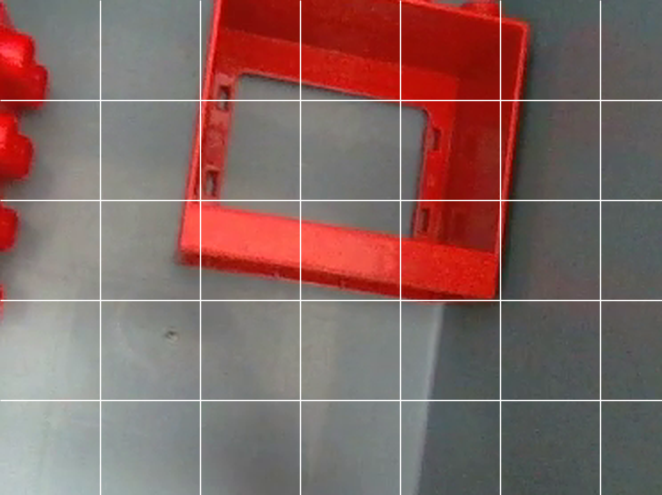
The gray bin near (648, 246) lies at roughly eleven centimetres from the camera.
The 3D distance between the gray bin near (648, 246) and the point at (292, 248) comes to six centimetres.
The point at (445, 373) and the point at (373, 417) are two centimetres apart.
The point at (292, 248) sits thirteen centimetres from the camera.
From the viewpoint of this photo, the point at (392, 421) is seventeen centimetres away.
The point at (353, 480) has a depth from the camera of sixteen centimetres.
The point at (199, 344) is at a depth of sixteen centimetres.
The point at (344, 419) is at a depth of sixteen centimetres.
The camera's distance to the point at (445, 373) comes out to seventeen centimetres.
